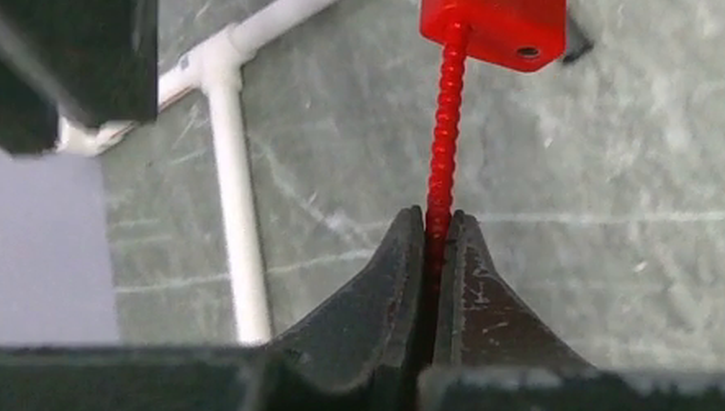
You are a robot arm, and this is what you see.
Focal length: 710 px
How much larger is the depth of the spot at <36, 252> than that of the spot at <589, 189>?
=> 25.4 centimeters
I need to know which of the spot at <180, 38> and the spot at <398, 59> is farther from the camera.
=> the spot at <180, 38>
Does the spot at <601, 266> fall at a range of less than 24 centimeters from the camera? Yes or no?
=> no
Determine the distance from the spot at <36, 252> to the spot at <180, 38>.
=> 23.2 centimeters
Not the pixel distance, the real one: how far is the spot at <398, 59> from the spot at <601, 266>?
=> 22.2 centimeters
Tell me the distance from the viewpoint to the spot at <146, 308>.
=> 68.3 centimeters
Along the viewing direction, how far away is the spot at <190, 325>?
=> 64.3 centimeters
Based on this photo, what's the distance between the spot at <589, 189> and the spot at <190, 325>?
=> 37.4 centimeters
